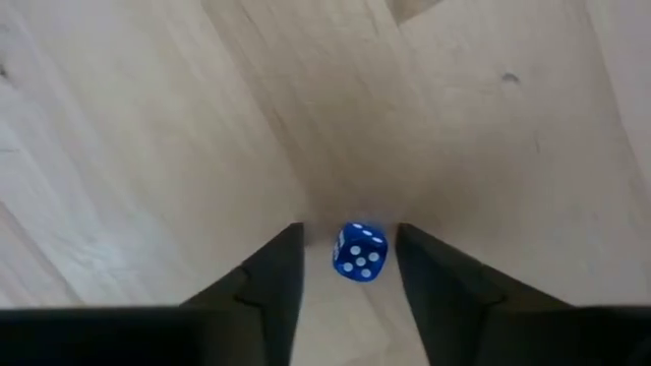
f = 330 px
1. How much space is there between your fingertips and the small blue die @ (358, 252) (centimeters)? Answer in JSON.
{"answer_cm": 1.1}
